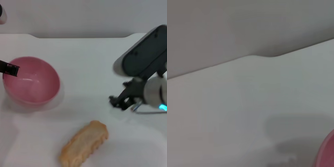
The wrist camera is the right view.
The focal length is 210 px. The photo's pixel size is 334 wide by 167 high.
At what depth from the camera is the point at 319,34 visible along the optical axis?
423 millimetres

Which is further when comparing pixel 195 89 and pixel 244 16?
pixel 195 89

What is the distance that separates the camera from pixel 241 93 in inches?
14.89

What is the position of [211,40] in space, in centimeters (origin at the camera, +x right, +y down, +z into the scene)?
(-6.7, -7.4, 36.7)

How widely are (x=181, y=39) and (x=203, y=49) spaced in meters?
0.043

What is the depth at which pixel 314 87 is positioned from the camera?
1.171ft

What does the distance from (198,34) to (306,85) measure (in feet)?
0.655

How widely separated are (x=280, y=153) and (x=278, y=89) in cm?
10.9

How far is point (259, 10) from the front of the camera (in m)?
0.342

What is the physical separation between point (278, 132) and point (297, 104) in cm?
5.6

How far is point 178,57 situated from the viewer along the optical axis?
382 millimetres

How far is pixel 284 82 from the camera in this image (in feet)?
1.227

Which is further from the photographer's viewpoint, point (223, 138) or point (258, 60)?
point (258, 60)

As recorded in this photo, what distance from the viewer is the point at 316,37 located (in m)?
0.429

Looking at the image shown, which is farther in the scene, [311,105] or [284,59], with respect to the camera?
[284,59]

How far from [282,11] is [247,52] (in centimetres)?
10.5

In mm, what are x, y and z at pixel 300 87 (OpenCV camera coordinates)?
(85, 7, 362)

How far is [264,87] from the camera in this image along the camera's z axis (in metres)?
0.376

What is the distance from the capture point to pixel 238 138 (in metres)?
0.332

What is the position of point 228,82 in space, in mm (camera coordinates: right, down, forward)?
(-42, -3, 399)

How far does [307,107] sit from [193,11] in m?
0.227
